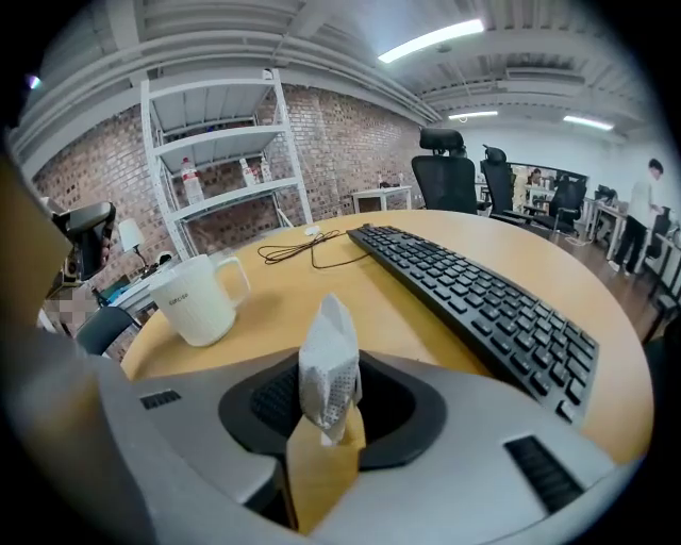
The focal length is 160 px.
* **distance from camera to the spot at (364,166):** 2208 millimetres
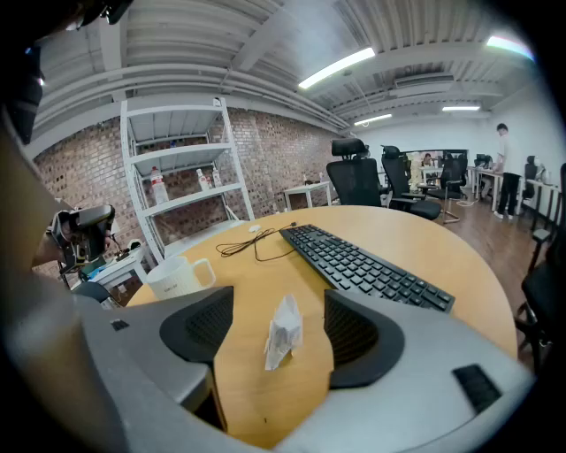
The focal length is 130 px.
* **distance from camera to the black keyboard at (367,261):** 220 millimetres
